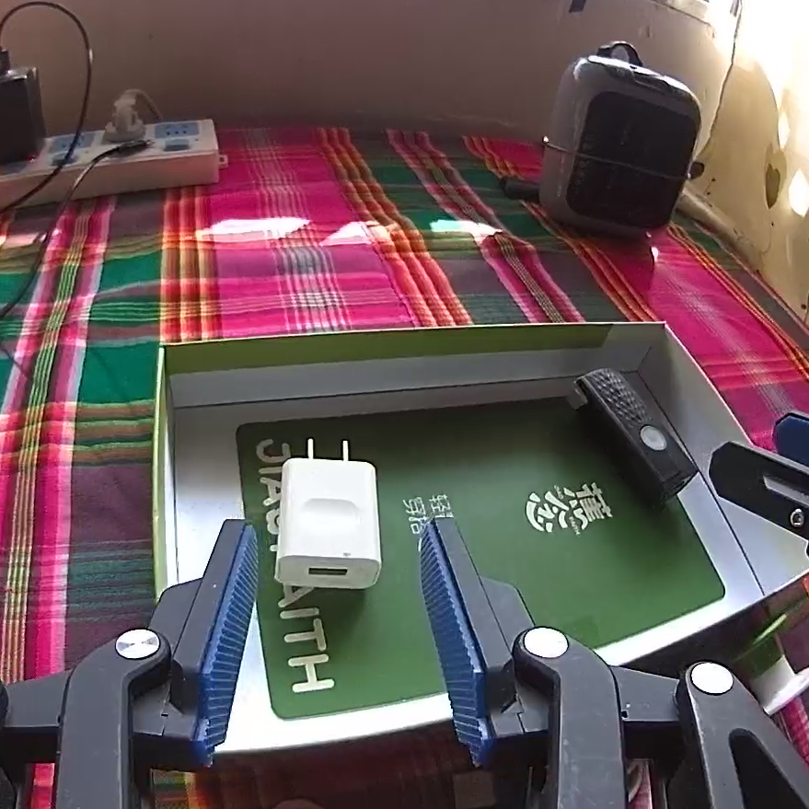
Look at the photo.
I'd like to know the width of the white charger. Round it. Write numbers in words.
=> Three centimetres
